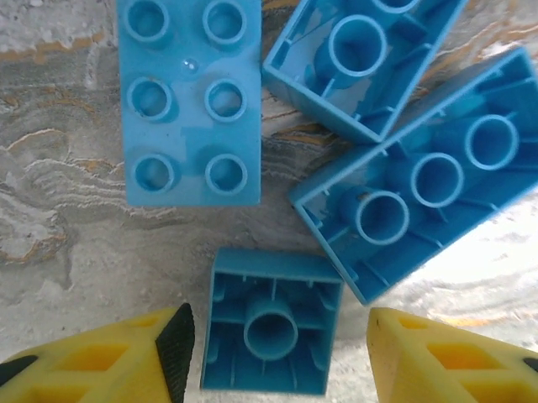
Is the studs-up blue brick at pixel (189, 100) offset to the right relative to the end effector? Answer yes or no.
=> No.
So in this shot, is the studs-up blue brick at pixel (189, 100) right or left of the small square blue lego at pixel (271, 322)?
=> Left.
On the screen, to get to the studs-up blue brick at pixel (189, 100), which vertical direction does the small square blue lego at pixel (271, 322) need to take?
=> Up.
